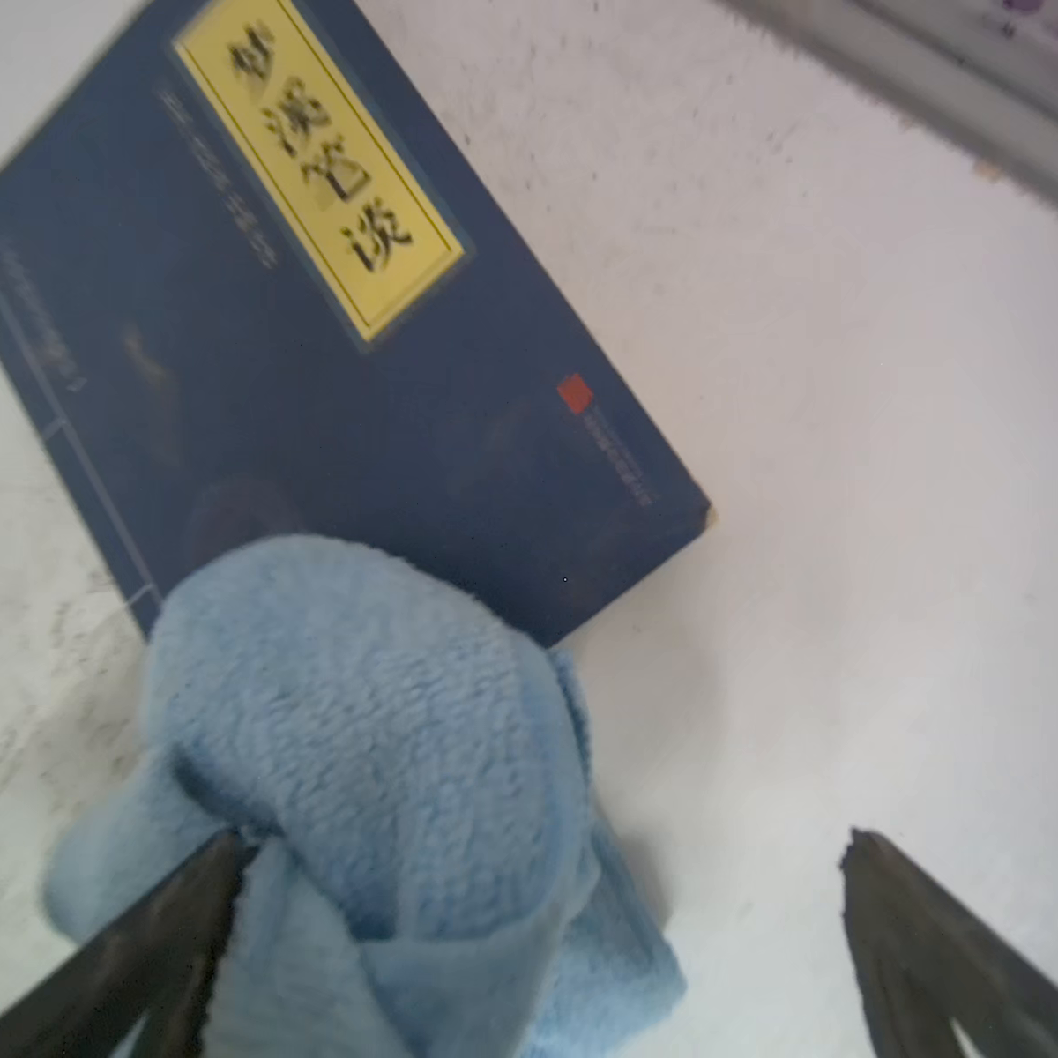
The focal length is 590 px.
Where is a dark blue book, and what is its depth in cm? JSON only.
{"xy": [325, 364], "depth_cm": 14.2}
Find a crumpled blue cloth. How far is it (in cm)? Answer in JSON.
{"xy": [373, 731], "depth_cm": 9.9}
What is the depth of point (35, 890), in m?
0.16
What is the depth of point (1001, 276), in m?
0.13
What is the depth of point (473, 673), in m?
0.10
